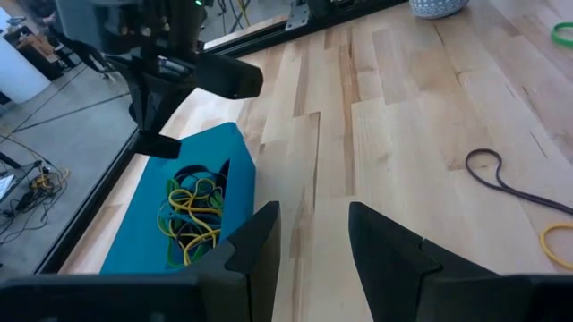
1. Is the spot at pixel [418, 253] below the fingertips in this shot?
yes
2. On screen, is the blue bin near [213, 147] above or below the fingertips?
above
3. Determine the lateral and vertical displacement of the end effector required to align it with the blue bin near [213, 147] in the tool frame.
107 mm left, 50 mm down
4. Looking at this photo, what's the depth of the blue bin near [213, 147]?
368 mm
